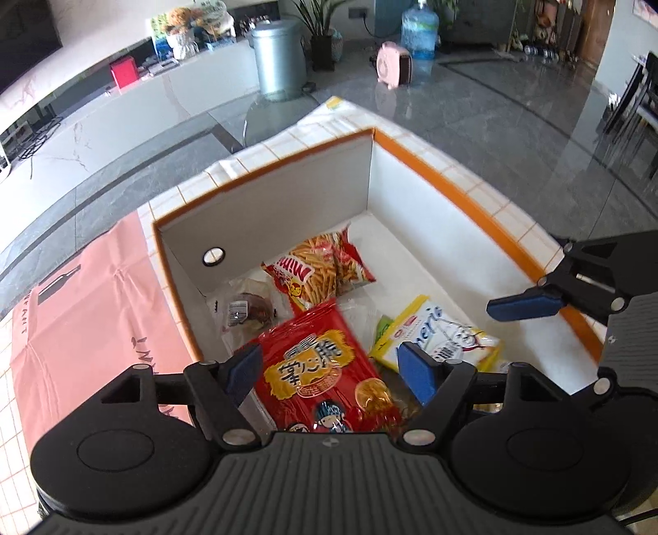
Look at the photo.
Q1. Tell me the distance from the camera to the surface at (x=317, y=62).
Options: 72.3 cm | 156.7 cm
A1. 156.7 cm

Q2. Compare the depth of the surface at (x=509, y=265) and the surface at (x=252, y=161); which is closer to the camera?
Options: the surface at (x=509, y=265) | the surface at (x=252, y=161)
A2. the surface at (x=509, y=265)

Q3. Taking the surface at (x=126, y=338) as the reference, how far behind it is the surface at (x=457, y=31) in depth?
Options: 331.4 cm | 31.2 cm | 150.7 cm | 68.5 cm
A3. 150.7 cm

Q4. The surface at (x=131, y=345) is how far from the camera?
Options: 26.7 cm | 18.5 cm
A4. 26.7 cm

